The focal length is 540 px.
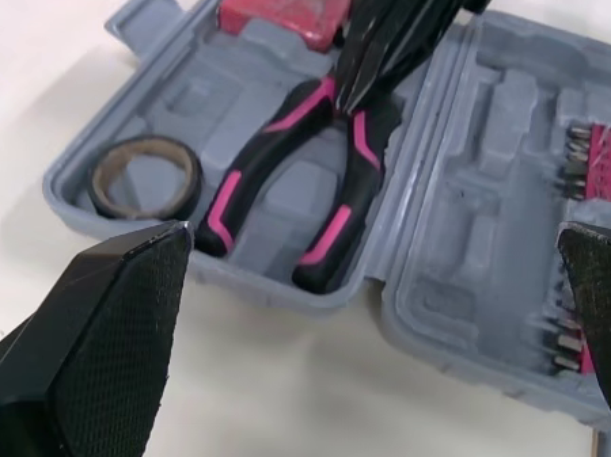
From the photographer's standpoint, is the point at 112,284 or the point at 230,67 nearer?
the point at 112,284

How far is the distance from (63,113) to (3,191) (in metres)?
0.049

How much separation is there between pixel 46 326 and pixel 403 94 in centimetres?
20.5

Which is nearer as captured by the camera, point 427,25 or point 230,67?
point 427,25

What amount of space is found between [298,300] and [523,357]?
0.082 meters

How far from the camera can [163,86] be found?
0.242 metres

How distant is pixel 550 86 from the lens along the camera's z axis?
0.266 metres

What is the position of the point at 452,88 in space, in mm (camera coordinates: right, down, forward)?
(68, -65, 241)

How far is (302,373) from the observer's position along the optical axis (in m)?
0.184

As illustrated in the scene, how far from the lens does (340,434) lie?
174 millimetres

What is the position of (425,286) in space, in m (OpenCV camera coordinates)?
(0.044, 0.021, 0.195)

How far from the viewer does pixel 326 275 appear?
0.599 feet

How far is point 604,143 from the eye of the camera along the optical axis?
0.763 feet

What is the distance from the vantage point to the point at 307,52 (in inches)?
10.11

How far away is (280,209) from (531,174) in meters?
0.112

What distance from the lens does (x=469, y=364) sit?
167 mm

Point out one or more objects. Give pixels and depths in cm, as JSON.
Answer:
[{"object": "pliers", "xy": [346, 186], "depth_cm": 20.2}, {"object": "case", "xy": [197, 92], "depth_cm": 24.5}]

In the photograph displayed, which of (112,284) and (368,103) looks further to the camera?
(368,103)
